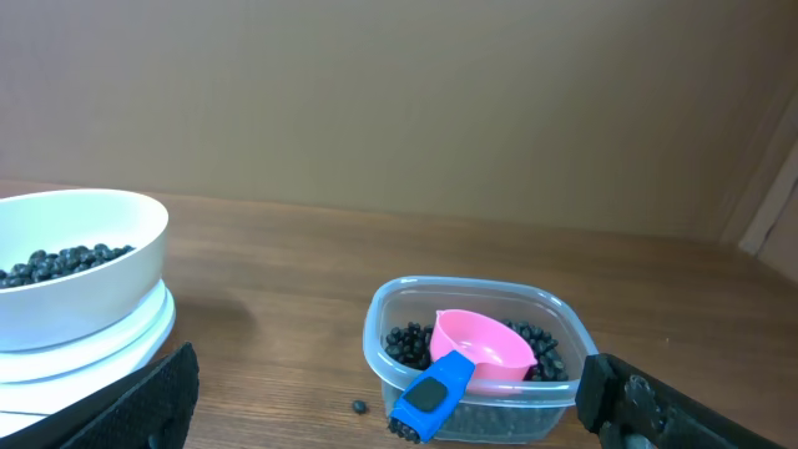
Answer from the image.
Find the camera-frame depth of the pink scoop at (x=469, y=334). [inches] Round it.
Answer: roughly 13 inches
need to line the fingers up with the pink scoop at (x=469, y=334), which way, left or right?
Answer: right
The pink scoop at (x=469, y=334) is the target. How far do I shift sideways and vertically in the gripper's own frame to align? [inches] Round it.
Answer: 2 inches to the right, then 6 inches down
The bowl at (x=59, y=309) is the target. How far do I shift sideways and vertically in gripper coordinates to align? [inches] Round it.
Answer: 9 inches to the left, then 3 inches down
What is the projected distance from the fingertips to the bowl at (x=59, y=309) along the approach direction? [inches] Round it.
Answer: roughly 5 inches
